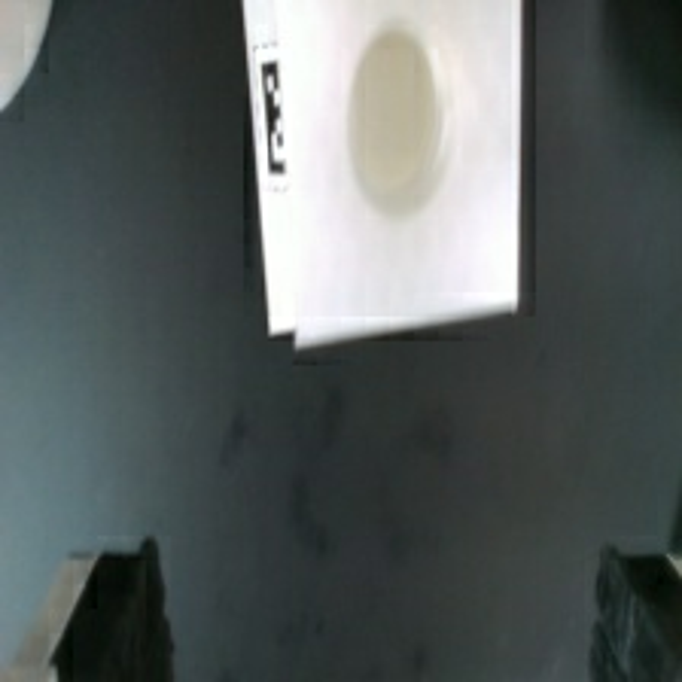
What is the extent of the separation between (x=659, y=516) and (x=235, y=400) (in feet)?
0.584

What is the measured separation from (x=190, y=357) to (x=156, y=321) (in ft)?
0.047

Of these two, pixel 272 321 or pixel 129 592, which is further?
pixel 272 321

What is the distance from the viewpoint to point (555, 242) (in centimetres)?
18.2

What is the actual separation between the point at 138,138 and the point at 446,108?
0.369ft

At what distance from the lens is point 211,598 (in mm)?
202

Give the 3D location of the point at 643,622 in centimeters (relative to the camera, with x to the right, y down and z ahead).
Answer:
(4.4, 2.4, 7.2)

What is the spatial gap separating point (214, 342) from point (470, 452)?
10.4 centimetres

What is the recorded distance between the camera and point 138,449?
0.190 metres

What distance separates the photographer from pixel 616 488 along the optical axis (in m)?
0.200

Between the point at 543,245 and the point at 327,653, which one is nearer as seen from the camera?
the point at 543,245

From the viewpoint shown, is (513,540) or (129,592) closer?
(129,592)

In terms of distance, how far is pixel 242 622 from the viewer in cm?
20.4

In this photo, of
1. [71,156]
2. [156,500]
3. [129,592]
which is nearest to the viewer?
[129,592]

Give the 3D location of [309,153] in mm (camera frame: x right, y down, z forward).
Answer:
(-9, -24, 112)

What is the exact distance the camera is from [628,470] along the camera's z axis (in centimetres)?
19.9

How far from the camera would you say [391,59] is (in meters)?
0.115

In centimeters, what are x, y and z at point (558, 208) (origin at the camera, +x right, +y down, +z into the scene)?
(7.9, -2.7, 18.0)

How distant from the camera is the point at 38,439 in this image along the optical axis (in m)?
0.188

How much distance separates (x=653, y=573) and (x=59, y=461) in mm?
197

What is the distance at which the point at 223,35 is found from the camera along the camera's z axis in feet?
0.545

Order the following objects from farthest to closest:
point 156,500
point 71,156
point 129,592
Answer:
point 156,500
point 71,156
point 129,592

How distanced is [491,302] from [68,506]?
170mm
